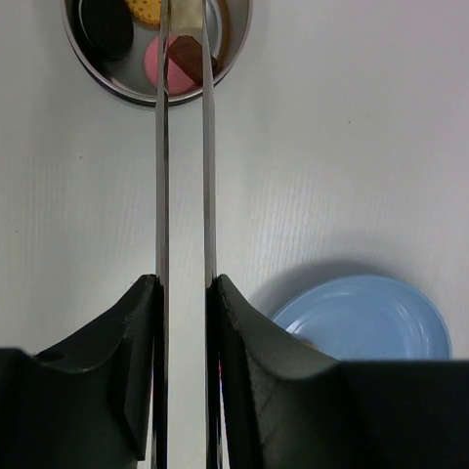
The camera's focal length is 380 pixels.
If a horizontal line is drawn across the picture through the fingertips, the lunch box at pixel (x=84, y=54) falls above it.
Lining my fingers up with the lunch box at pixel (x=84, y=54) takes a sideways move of 6.8 centimetres left.
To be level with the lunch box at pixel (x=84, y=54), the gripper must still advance 17.4 centimetres.
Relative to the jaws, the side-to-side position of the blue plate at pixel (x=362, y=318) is 16.9 centimetres right.
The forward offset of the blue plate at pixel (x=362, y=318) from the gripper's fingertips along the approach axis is 9.1 centimetres.
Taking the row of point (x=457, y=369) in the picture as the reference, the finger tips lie above it.
